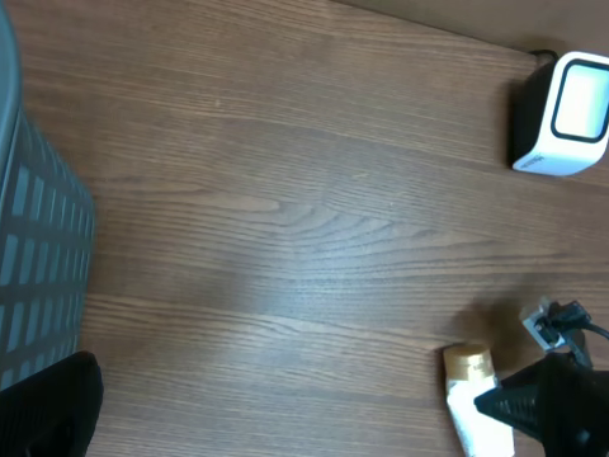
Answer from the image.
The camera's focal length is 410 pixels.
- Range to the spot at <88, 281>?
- approx. 41.3cm
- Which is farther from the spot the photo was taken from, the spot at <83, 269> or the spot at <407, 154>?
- the spot at <407, 154>
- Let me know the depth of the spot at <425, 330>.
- approx. 47.5cm
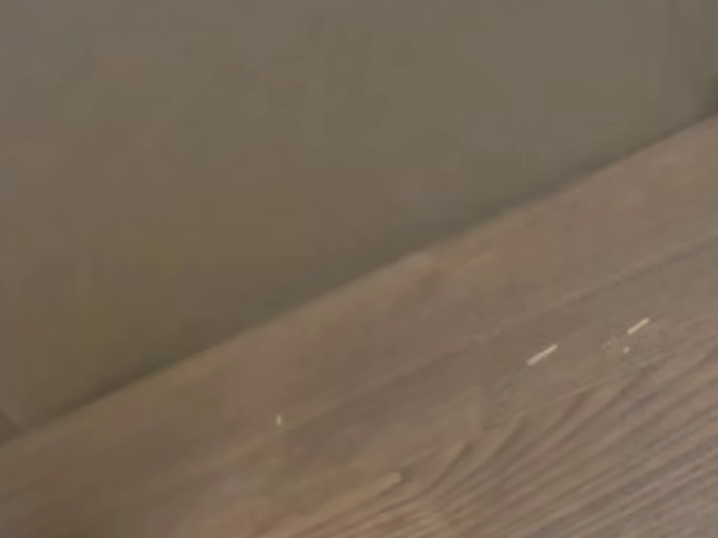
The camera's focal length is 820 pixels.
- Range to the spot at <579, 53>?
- approx. 58.0cm
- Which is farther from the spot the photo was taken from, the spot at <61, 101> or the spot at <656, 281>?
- the spot at <61, 101>
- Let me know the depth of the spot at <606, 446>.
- approx. 34.7cm
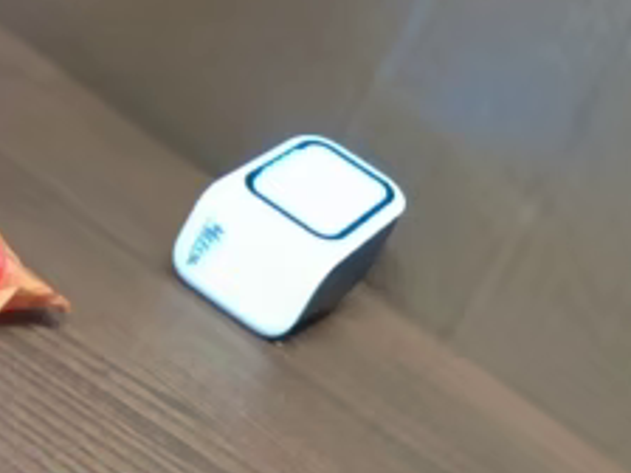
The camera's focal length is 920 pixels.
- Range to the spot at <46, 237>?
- approx. 54.8cm
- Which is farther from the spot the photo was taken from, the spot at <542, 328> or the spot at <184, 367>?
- the spot at <542, 328>
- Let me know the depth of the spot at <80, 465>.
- approx. 38.9cm
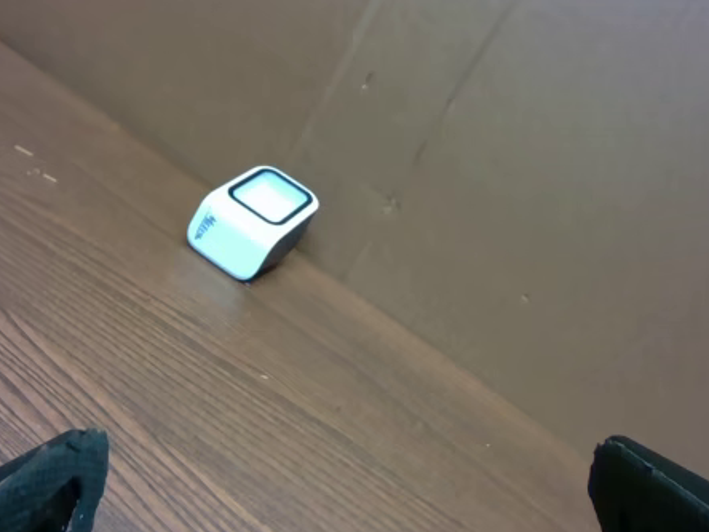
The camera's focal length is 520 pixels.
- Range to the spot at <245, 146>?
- approx. 70.9cm
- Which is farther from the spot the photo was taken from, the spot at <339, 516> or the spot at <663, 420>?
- the spot at <663, 420>
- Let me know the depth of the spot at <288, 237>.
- approx. 56.0cm
